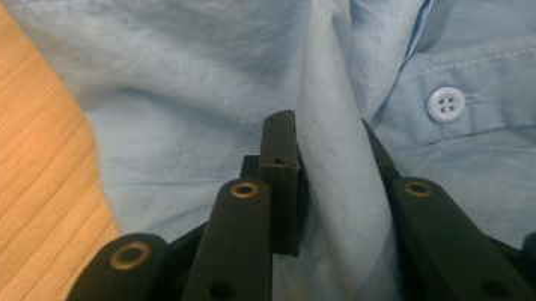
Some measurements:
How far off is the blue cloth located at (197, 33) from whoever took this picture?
0.116 m.

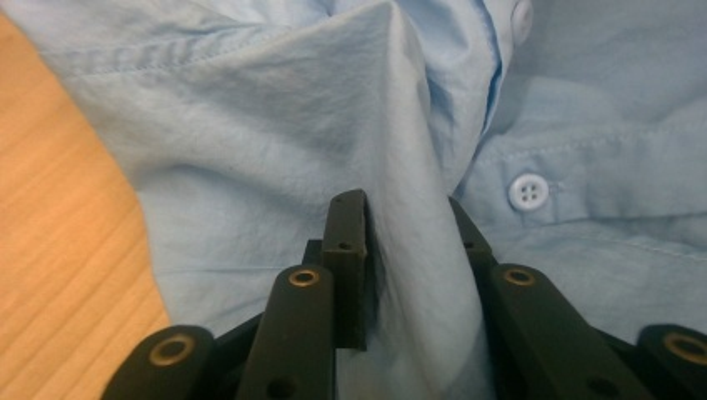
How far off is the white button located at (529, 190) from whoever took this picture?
0.107 m.

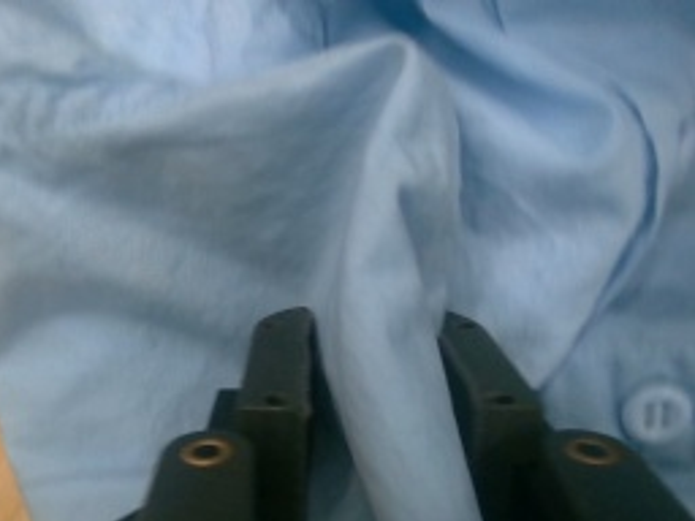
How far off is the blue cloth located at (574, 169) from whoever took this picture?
0.106 m.

